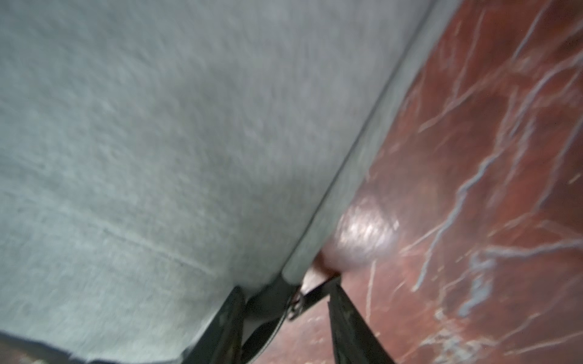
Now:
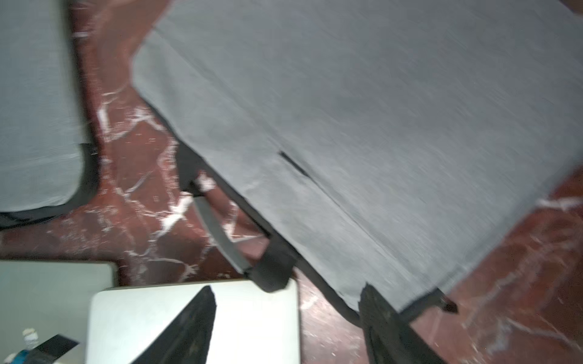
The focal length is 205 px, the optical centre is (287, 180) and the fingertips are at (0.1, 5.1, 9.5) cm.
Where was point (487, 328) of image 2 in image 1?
[453, 276]
